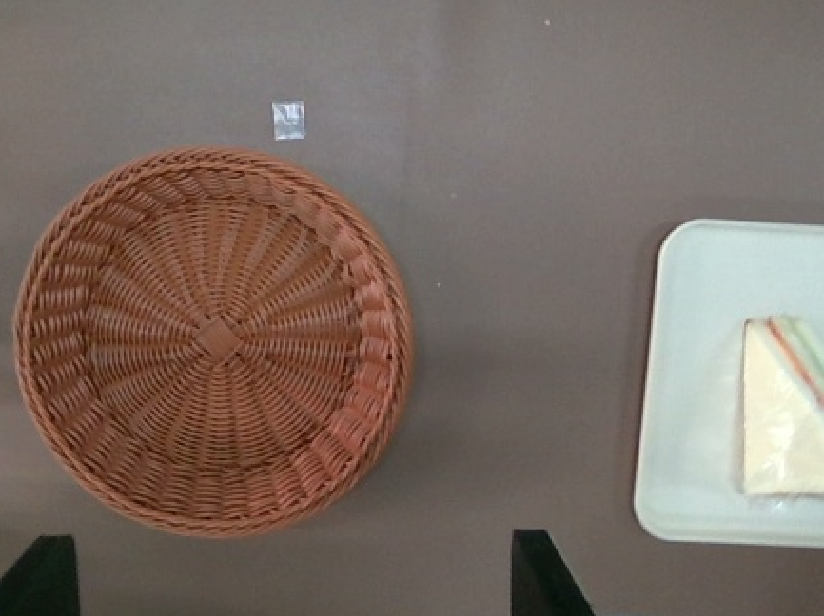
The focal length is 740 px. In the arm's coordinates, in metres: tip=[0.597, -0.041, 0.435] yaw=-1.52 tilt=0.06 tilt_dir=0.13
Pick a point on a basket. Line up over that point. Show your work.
Basket: pixel (215, 343)
Spot straight below the gripper: (328, 280)
Offset right in the image ≈ -0.091 m
Offset up in the image ≈ -0.048 m
Image right, in the arm's axes = (cos(yaw), sin(yaw)) = (cos(-1.52), sin(-1.52)) = (0.051, -0.999)
Image up, in the arm's axes = (-sin(yaw), cos(yaw)) = (0.999, 0.051)
Move = offset right · image right + offset up · image up = -0.091 · (0.051, -0.999) + (-0.048) · (0.999, 0.051) = (-0.053, 0.088) m
New position = tip + move = (0.597, -0.041) + (-0.053, 0.088) = (0.544, 0.047) m
Distance to move = √((-0.053)² + 0.088²) = 0.103 m
Already lined up (within 0.02 m)? 0.103 ≥ 0.02, so no
